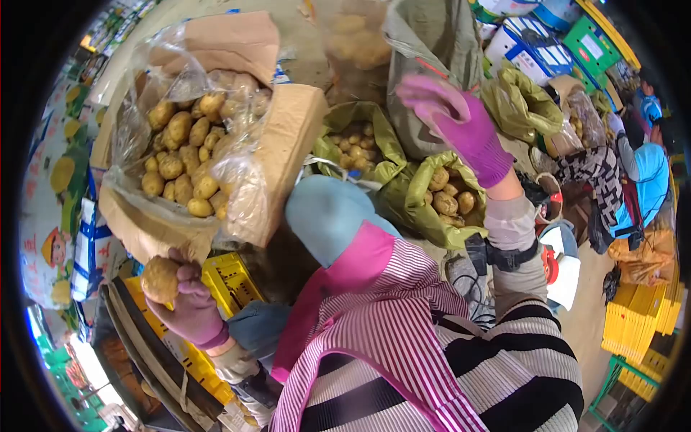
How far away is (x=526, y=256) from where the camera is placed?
24.1cm

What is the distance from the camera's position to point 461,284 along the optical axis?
32.23 inches

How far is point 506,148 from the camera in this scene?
0.813m

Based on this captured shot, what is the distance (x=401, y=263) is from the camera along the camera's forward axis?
0.401 metres

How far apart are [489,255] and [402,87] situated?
261 mm

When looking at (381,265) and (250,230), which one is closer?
(250,230)

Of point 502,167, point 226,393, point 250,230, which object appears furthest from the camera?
point 226,393

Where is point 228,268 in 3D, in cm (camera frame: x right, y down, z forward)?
(-50.0, 14.1, 76.1)

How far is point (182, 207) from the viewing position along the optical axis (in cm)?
43.2

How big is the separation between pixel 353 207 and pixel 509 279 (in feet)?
0.899

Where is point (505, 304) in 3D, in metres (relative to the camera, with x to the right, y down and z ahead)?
(0.233, 0.111, 0.273)

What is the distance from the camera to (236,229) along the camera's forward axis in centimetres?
31.5

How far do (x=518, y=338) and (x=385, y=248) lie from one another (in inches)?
10.42

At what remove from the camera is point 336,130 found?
2.415 feet

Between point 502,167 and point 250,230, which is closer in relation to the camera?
point 502,167

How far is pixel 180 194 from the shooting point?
1.402ft

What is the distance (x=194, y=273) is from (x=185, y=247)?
0.067 metres

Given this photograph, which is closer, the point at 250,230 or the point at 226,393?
the point at 250,230

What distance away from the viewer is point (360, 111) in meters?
0.588

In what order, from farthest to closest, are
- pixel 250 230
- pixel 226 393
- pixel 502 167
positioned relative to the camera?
pixel 226 393 > pixel 250 230 > pixel 502 167

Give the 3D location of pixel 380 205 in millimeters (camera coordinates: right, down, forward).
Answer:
(84, -91, 734)

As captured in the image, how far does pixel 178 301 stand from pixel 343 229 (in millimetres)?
297

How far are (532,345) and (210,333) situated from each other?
415 millimetres
